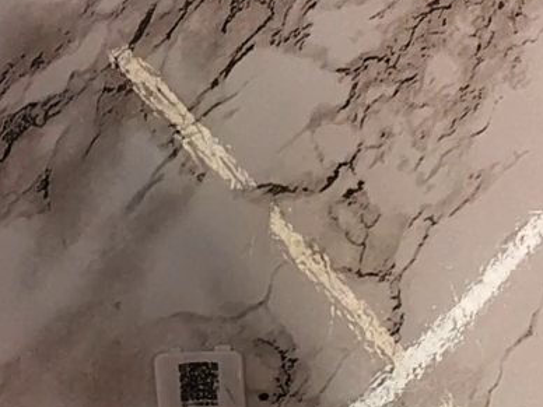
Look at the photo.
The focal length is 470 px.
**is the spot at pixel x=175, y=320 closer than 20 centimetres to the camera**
yes

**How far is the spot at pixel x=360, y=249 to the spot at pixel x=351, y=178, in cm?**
Roughly 1.9 centimetres in a straight line.

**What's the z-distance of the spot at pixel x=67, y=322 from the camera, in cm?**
Around 12.0 centimetres.

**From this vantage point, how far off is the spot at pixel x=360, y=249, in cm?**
The depth is 12.6 centimetres.

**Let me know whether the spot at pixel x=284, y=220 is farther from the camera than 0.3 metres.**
no

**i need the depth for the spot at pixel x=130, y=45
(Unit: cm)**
12.4 centimetres from the camera.

